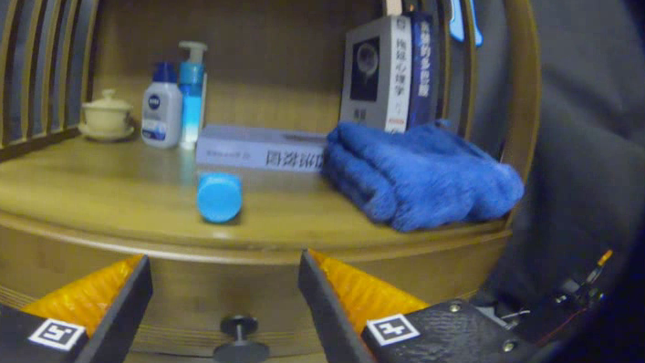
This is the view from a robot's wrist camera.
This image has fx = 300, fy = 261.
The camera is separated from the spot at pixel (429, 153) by 0.282 m.
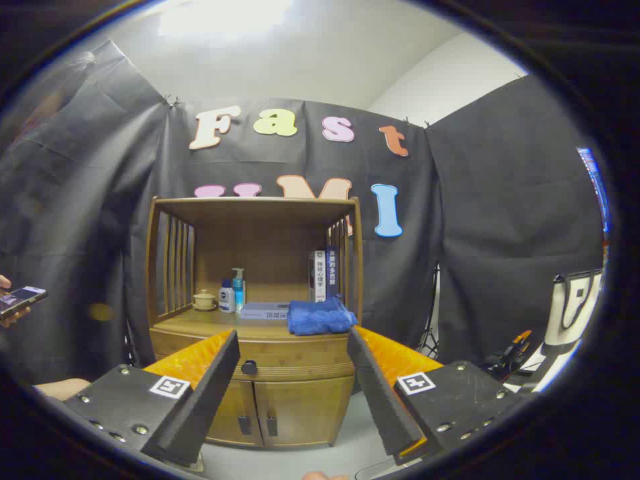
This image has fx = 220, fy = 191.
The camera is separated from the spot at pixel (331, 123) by 1.098 m.
